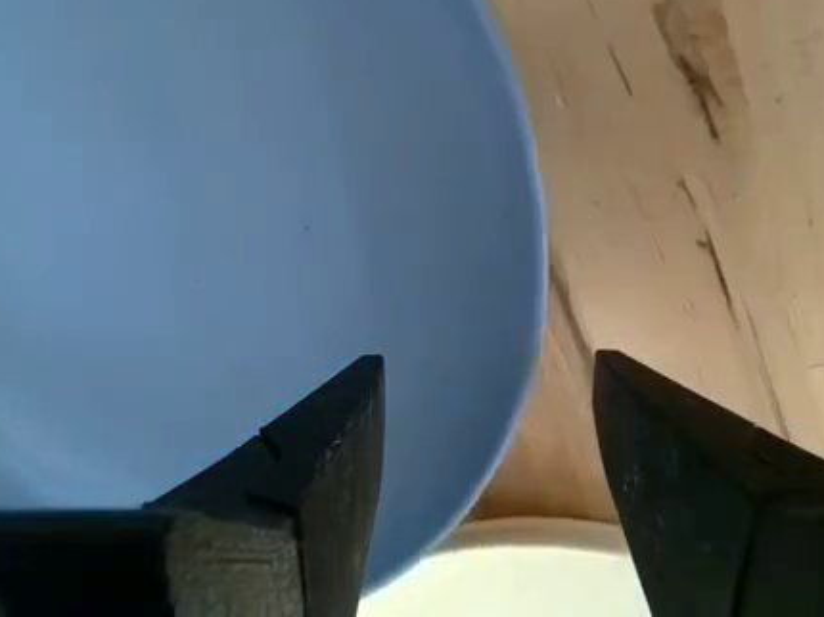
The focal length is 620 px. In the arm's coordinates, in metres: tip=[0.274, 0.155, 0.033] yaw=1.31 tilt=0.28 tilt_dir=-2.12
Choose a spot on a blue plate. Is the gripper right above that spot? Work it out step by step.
Blue plate: at (175, 182)
Going straight down, the gripper lands at: (518, 312)
Error right in the picture ≈ -0.091 m
Error up in the picture ≈ 0.026 m
Picture right, in the arm's axes = (cos(yaw), sin(yaw)) = (cos(1.31), sin(1.31)) = (0.258, 0.966)
Picture up, in the arm's axes = (-sin(yaw), cos(yaw)) = (-0.966, 0.258)
Move = error right · picture right + error up · picture up = -0.091 · (0.258, 0.966) + 0.026 · (-0.966, 0.258) = (-0.049, -0.081) m
Goal = tip + move = (0.274, 0.155) + (-0.049, -0.081) = (0.225, 0.074) m
Distance to move = √((-0.049)² + (-0.081)²) = 0.095 m
Lined up (within 0.02 m)? 0.095 ≥ 0.02, so no
